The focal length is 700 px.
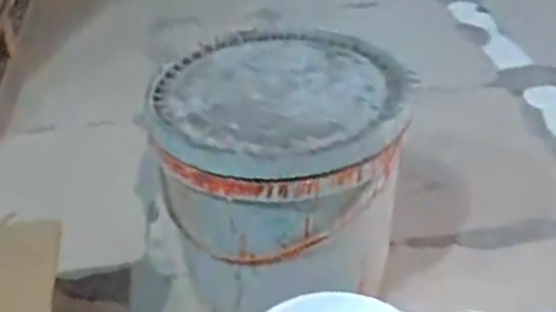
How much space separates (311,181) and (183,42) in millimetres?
1138

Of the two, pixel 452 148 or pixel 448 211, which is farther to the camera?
pixel 452 148

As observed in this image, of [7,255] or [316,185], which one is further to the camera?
[7,255]

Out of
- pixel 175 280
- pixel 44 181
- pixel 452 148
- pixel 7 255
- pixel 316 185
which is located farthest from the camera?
pixel 44 181

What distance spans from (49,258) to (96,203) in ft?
1.897

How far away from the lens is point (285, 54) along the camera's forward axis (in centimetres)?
94.1

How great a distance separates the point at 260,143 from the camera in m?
0.802

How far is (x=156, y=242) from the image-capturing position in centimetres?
106.9

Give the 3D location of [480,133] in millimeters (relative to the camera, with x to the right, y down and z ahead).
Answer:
(370, -40, 1275)

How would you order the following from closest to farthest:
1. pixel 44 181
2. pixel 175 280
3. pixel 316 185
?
pixel 316 185
pixel 175 280
pixel 44 181

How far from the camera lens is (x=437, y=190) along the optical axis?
115.0 cm

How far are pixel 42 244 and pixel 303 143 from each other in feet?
1.247

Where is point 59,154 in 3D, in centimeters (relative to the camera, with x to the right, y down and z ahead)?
(-45.9, -0.2, 148.2)

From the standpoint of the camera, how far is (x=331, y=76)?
921mm

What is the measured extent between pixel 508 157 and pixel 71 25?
47.90 inches

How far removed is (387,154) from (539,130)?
2.086ft

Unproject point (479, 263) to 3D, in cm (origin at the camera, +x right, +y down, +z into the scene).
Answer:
(32.3, 17.2, 111.3)

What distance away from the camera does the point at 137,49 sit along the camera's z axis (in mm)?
1897

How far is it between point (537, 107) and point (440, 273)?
489mm

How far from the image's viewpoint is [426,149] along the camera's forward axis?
1297mm

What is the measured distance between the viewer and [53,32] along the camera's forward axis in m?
1.924

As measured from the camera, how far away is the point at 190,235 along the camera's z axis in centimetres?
90.7

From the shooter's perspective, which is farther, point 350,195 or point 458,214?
point 458,214
